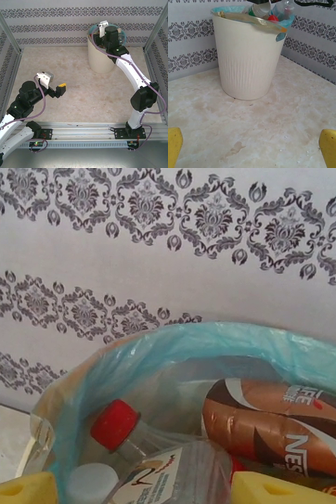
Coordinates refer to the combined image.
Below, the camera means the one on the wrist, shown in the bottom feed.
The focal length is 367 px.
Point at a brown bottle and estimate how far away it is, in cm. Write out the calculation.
Position in the image: (309, 436)
Opposite edges: (310, 476), (332, 395)
Size in the image = sqrt((332 - 310)^2 + (476 - 395)^2) = 84 px
Real size: about 5.3 cm
Depth = focal length * real size / size in the image = 367 * 5.3 / 84 = 23.2 cm
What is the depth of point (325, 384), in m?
0.255
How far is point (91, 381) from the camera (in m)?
0.211
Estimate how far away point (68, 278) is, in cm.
39.0
